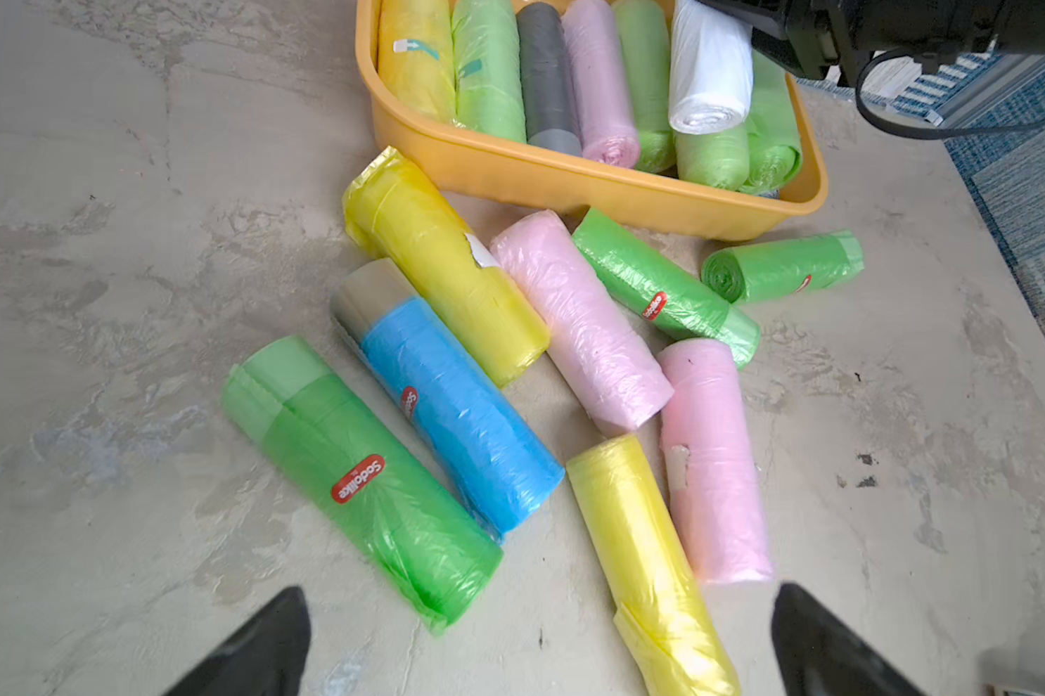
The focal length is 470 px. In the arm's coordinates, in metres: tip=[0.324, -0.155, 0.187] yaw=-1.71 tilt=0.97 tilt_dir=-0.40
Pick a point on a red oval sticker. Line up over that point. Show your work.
Red oval sticker: at (357, 479)
Spot straight below the gripper: (442, 593)
Gap right in the image ≈ -0.040 m
Gap up in the image ≈ 0.043 m
Image right, in the arm's axes = (cos(yaw), sin(yaw)) = (cos(-1.71), sin(-1.71)) = (-0.139, -0.990)
Image up, in the arm's axes = (-sin(yaw), cos(yaw)) = (0.990, -0.139)
Move = gap right × image right + gap up × image up = -0.040 × (-0.139, -0.990) + 0.043 × (0.990, -0.139) = (0.048, 0.034) m
Goal = tip + move = (0.324, -0.155) + (0.048, 0.034) = (0.372, -0.121) m
Length of the move = √(0.048² + 0.034²) = 0.059 m
Already lined up (within 0.02 m)? 0.059 ≥ 0.02, so no
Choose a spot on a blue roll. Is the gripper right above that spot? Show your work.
Blue roll: at (503, 467)
Spot straight below the gripper: (442, 593)
Gap right in the image ≈ 0.025 m
Gap up in the image ≈ 0.051 m
Image right, in the arm's axes = (cos(yaw), sin(yaw)) = (cos(-1.71), sin(-1.71)) = (-0.139, -0.990)
Image up, in the arm's axes = (-sin(yaw), cos(yaw)) = (0.990, -0.139)
Move = gap right × image right + gap up × image up = 0.025 × (-0.139, -0.990) + 0.051 × (0.990, -0.139) = (0.047, -0.032) m
Goal = tip + move = (0.324, -0.155) + (0.047, -0.032) = (0.371, -0.187) m
Length of the move = √(0.047² + (-0.032)²) = 0.057 m
Lined up (within 0.02 m)? 0.057 ≥ 0.02, so no
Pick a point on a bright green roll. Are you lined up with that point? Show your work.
Bright green roll: at (760, 271)
Spot straight below the gripper: (442, 593)
Gap right in the image ≈ 0.215 m
Gap up in the image ≈ 0.197 m
Image right, in the arm's axes = (cos(yaw), sin(yaw)) = (cos(-1.71), sin(-1.71)) = (-0.139, -0.990)
Image up, in the arm's axes = (-sin(yaw), cos(yaw)) = (0.990, -0.139)
Move = gap right × image right + gap up × image up = 0.215 × (-0.139, -0.990) + 0.197 × (0.990, -0.139) = (0.165, -0.240) m
Goal = tip + move = (0.324, -0.155) + (0.165, -0.240) = (0.489, -0.395) m
Length of the move = √(0.165² + (-0.240)²) = 0.291 m
Lined up (within 0.02 m)? 0.291 ≥ 0.02, so no
